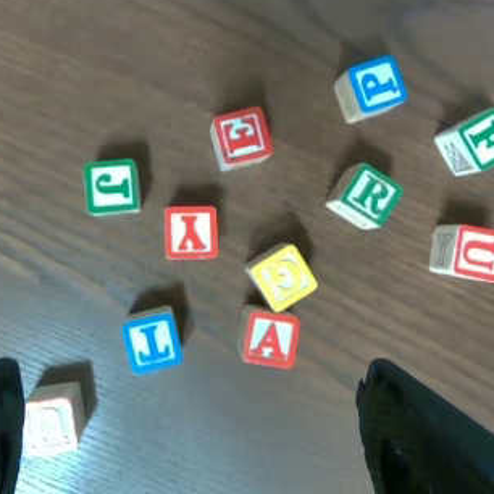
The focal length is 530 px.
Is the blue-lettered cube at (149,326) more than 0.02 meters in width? Yes.
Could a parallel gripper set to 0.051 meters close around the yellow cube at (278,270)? Yes.
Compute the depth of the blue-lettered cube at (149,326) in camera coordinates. 0.302 meters.
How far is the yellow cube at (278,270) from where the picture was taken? 0.307 meters.
